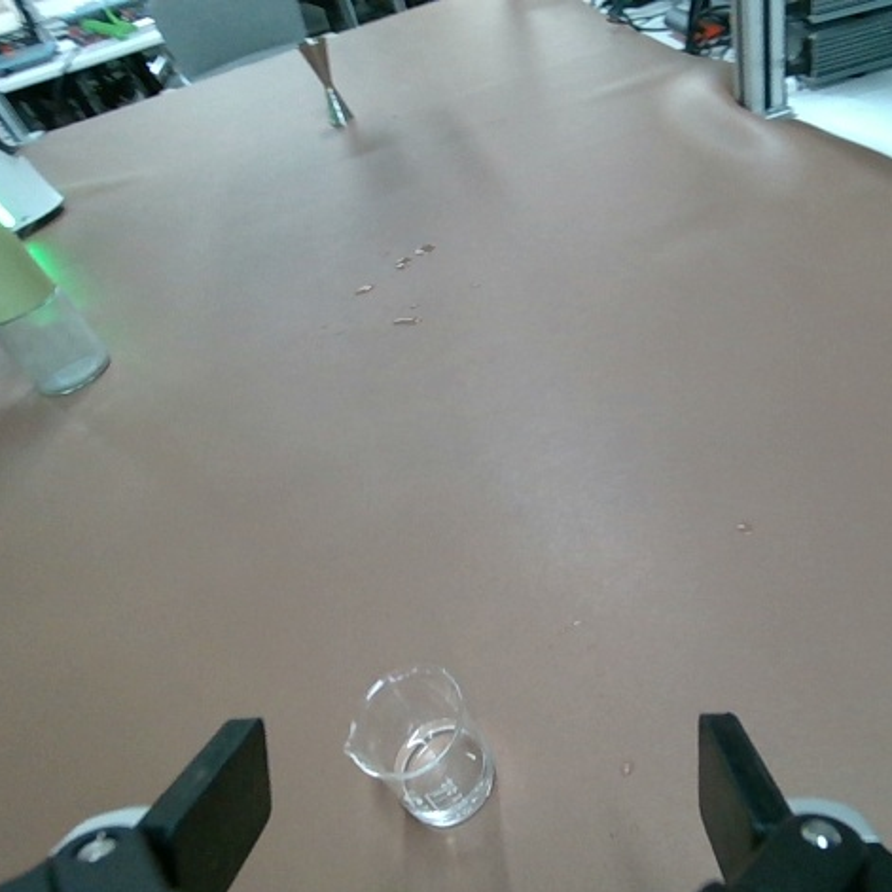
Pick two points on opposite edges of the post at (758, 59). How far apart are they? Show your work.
True span ≈ 4.9 cm
Edges: (735, 60), (784, 58)
Span in the image = √((784 - 735)² + (60 - 58)²) = 49 px
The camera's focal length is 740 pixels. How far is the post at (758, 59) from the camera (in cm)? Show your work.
Distance = focal length × true span / span in the image = 740 × 4.9 / 49 = 74.0 cm
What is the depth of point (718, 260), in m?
0.607
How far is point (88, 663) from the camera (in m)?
0.445
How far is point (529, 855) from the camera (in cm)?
31.1
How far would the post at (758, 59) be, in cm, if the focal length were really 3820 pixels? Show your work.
Distance = focal length × true span / span in the image = 3820 × 4.9 / 49 = 382.0 cm
